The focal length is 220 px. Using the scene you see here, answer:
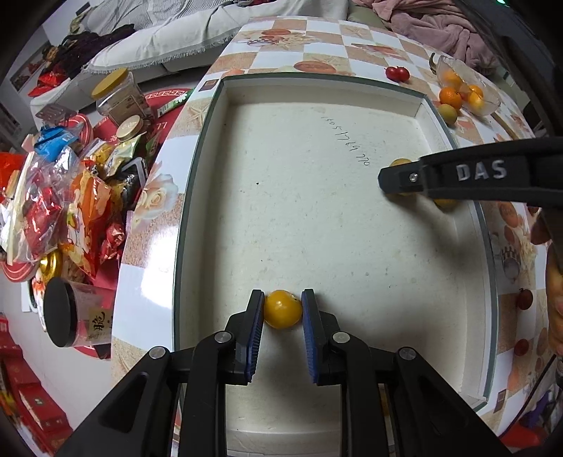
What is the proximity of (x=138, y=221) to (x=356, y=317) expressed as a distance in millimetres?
181

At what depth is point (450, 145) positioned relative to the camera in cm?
13.7

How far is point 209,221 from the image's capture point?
0.476ft

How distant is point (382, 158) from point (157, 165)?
7.88 inches

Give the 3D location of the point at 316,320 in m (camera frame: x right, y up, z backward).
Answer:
(0.015, -0.036, -0.093)

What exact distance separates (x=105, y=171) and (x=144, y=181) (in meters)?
0.124

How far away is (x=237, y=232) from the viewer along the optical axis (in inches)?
5.60

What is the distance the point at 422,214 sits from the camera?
14.5cm

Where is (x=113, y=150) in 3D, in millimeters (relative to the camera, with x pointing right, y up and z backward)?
(-366, 192, -330)

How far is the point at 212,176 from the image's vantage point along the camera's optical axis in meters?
0.151

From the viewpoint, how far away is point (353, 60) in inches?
8.64

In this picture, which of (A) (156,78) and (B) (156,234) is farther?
(A) (156,78)

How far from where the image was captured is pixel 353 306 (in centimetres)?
12.7

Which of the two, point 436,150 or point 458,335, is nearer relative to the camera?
point 458,335

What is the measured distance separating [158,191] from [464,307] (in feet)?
0.890

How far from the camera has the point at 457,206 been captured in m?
0.139

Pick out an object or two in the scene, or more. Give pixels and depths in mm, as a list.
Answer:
- small yellow tomato (282, 309): 109 mm
- shallow white tray (352, 218): 143 mm

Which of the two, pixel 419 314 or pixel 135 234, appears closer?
pixel 419 314
